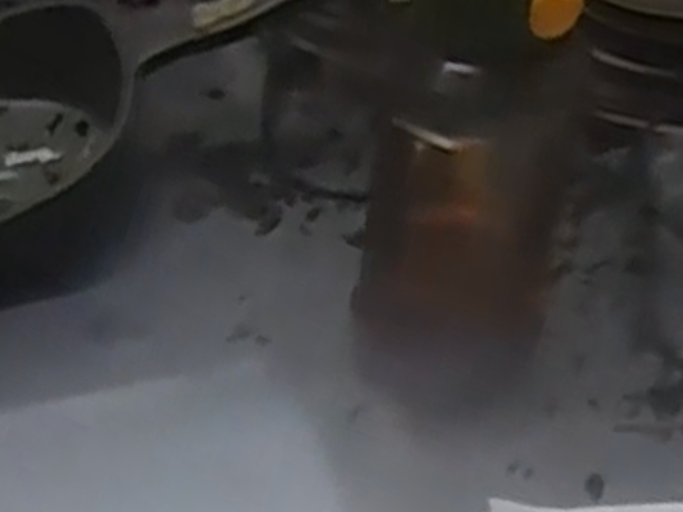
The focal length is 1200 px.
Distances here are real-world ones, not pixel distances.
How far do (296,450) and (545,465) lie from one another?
0.122 m

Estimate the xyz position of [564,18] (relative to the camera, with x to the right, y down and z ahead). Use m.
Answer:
(0.088, -0.094, 0.482)

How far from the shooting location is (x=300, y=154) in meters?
0.762

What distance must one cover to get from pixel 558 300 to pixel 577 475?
12.8cm

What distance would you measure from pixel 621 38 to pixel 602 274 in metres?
0.155

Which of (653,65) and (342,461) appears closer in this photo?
(342,461)

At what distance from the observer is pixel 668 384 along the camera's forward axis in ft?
2.059

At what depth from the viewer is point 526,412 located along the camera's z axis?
60.1cm

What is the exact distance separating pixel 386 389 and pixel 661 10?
30.9 cm

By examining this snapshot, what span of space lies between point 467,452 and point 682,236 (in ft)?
0.707

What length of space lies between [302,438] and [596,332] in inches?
7.28

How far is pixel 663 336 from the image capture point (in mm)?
651

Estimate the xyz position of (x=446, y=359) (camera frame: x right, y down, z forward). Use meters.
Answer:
(0.052, 0.051, 0.594)

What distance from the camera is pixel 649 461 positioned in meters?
0.585

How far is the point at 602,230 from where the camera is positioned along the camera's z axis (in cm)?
72.7

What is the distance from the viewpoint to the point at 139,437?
56.2cm

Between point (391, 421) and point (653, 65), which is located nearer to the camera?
point (391, 421)

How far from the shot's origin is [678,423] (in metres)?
0.604

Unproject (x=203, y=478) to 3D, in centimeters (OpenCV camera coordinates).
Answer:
(-6.2, 10.1, 54.2)

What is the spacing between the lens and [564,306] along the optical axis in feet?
2.203
